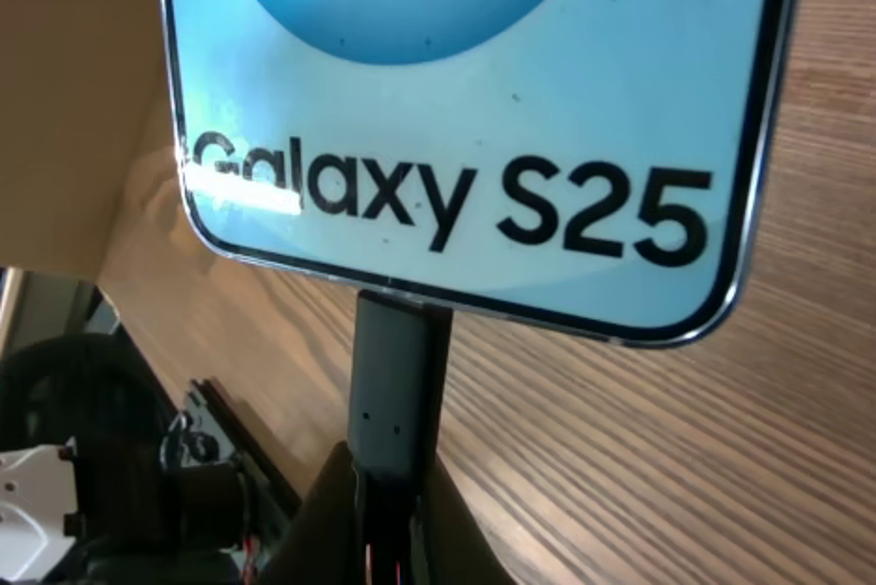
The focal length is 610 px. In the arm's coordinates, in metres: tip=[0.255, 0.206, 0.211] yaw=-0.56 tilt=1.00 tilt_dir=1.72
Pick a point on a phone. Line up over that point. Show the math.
Phone: at (473, 83)
Going straight down, the gripper lands at: (775, 435)
Offset right in the picture ≈ 0.040 m (as if seen from straight overhead; perspective puts the point's pixel left of the landing spot)
Offset up in the picture ≈ 0.040 m
Picture right, in the arm's axes = (cos(yaw), sin(yaw)) = (cos(-0.56), sin(-0.56)) = (0.847, -0.531)
Picture up, in the arm's axes = (-sin(yaw), cos(yaw)) = (0.531, 0.847)
Move = offset right * picture right + offset up * picture up = 0.040 * (0.847, -0.531) + 0.040 * (0.531, 0.847) = (0.055, 0.013) m
New position = tip + move = (0.255, 0.206) + (0.055, 0.013) = (0.310, 0.219) m
Length of the move = sqrt(0.055^2 + 0.013^2) = 0.057 m
Lined up to begin with (within 0.02 m)? 0.057 >= 0.02, so no
